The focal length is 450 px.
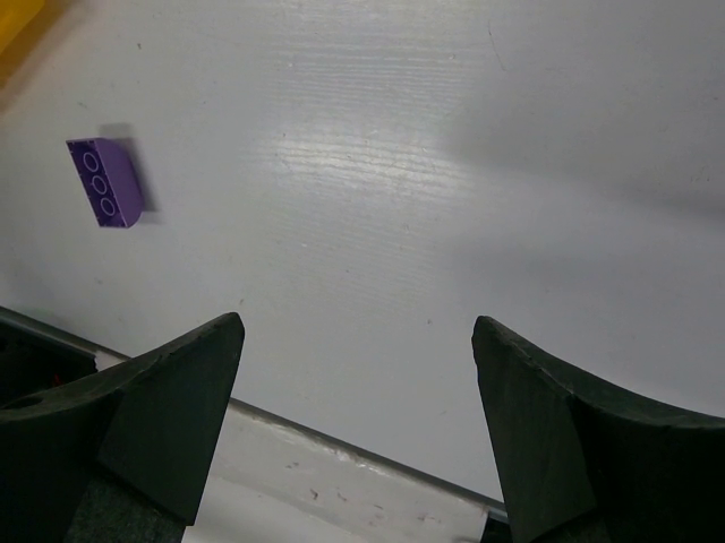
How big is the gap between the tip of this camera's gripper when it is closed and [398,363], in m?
0.158

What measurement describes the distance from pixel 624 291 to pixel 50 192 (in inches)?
16.96

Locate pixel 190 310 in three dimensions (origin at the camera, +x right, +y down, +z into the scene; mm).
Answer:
(-148, 34, 363)

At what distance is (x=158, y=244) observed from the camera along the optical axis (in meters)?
0.344

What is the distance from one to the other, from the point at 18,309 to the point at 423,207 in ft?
1.621

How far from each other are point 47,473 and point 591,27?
0.218 metres

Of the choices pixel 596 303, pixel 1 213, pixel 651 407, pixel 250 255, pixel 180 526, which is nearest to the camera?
pixel 651 407

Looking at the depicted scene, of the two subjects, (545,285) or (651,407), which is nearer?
(651,407)

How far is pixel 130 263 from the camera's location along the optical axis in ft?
1.209

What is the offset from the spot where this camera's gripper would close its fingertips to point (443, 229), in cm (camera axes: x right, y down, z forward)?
(4.5, -4.0, 9.4)

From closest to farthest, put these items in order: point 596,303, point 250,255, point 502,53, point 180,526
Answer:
point 180,526 → point 502,53 → point 596,303 → point 250,255

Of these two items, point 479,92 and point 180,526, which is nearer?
point 180,526

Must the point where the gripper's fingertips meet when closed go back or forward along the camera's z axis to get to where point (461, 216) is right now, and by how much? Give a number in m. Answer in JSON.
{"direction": "forward", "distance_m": 0.086}

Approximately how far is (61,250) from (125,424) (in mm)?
402

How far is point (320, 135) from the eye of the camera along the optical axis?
24.8 centimetres

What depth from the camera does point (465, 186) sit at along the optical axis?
0.746 ft

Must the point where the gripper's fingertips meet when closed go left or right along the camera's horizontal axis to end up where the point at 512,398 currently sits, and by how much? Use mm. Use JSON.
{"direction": "right", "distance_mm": 39}

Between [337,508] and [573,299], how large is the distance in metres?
0.298

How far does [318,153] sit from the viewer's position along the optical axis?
0.829 ft

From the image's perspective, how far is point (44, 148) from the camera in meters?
0.347

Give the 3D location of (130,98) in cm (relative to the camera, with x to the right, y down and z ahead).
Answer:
(-15.8, -11.2, 29.0)

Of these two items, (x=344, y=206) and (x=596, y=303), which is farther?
(x=344, y=206)

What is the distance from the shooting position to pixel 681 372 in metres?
0.225

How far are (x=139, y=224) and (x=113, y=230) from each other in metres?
0.034

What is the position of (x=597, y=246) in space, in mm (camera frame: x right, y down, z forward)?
(110, -11, 214)

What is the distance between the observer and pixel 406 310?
277 millimetres

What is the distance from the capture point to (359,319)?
0.295 meters
